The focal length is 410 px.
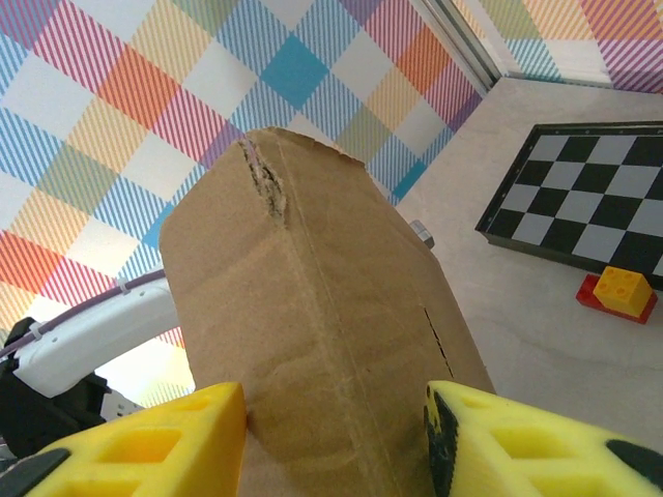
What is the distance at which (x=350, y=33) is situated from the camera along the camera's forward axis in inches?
26.82

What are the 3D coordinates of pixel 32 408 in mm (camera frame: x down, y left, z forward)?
(151, 280, 384)

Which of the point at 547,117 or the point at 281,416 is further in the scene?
the point at 547,117

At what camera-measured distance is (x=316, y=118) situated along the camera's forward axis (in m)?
0.726

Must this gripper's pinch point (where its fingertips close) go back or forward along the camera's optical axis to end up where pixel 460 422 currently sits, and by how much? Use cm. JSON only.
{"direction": "back", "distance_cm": 2.2}

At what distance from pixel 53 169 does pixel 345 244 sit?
66.8cm

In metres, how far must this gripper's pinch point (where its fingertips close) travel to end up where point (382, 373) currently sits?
0.014

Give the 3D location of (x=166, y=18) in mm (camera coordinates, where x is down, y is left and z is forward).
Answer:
(-336, 232, 584)

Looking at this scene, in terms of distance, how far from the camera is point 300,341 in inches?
3.73

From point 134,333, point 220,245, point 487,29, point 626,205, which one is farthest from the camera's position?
point 487,29

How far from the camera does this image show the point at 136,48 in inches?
23.14

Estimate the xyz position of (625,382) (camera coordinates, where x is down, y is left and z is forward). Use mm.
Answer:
(131, -295, 399)

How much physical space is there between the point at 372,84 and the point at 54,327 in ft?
2.013

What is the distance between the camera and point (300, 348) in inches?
3.72

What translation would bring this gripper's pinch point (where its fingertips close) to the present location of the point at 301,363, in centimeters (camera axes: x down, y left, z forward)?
(-0.9, 0.7, 0.1)

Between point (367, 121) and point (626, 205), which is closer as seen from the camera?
point (626, 205)

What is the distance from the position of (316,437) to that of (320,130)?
0.698 metres

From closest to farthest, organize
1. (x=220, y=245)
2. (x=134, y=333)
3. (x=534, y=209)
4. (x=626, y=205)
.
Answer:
(x=220, y=245)
(x=134, y=333)
(x=626, y=205)
(x=534, y=209)

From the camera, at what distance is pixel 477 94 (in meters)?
0.816

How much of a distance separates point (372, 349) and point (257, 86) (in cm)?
65.2

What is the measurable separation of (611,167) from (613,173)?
0.033ft

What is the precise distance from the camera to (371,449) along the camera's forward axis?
0.270 feet

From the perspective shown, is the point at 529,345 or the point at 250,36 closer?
the point at 529,345

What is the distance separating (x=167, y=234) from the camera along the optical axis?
0.136 meters

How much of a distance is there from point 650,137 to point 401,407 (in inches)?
20.61

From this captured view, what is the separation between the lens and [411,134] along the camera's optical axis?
2.644ft

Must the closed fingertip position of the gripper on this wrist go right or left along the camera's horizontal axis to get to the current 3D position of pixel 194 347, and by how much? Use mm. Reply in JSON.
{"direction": "left", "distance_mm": 41}
